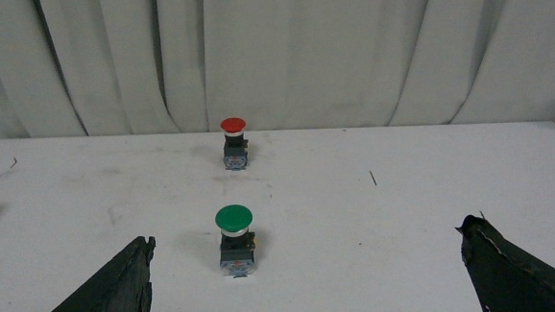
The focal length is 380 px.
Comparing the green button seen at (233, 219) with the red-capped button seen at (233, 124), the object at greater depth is the red-capped button.
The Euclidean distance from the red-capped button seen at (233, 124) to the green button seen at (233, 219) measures 21.8 cm.
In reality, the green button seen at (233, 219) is 3.8 cm wide.
